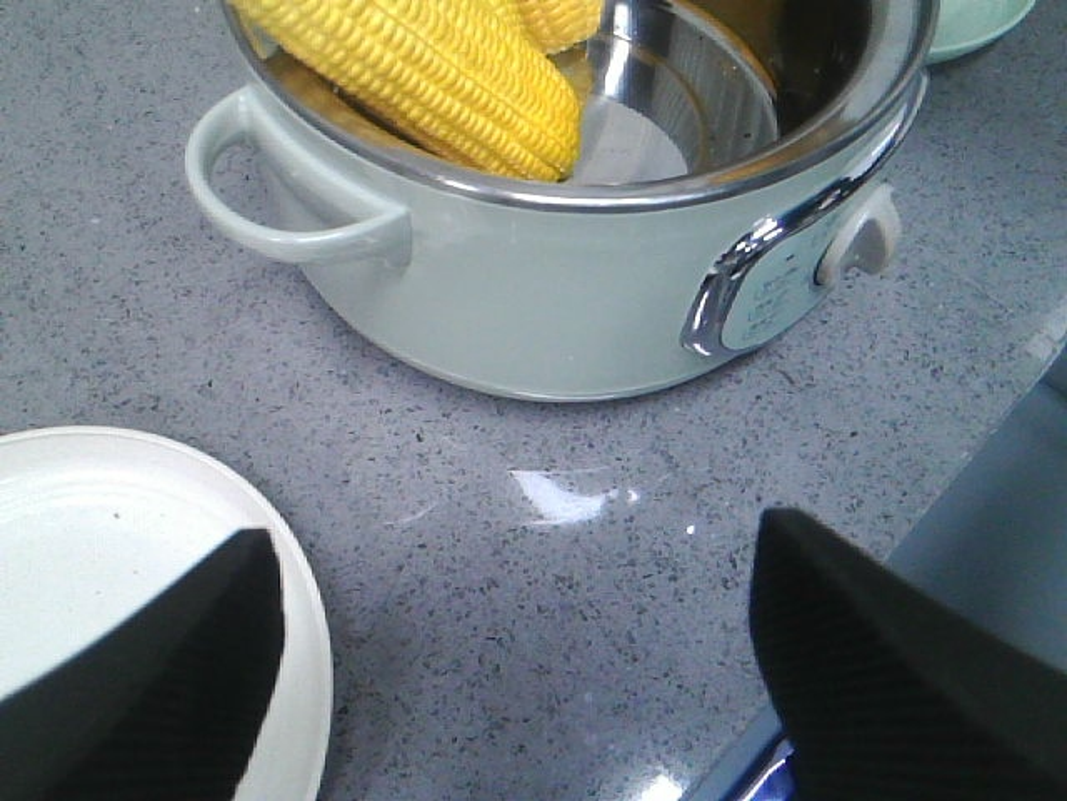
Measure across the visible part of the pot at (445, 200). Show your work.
True size ≈ 21.4 cm
Endpoints: (197, 200), (891, 200)
Size in pixels = 891 - 197 = 694 px
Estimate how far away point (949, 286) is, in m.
0.38
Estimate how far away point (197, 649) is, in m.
0.09
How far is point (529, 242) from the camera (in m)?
0.24
